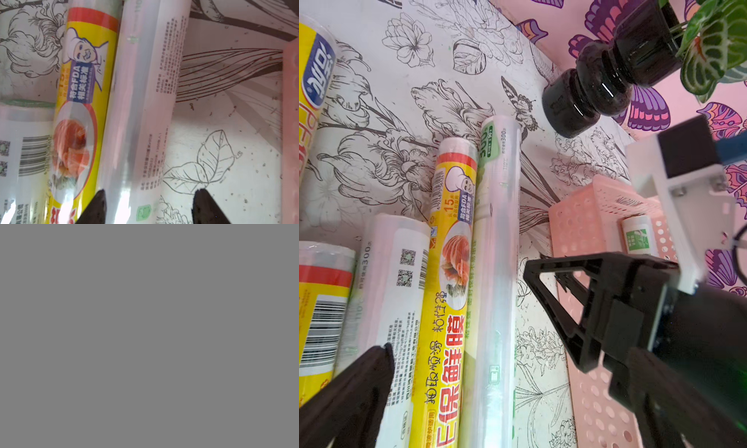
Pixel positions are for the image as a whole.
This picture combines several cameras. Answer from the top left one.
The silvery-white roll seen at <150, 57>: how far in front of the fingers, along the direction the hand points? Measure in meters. The silvery-white roll seen at <150, 57>: 0.055 meters.
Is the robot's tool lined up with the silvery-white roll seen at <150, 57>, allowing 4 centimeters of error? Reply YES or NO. NO
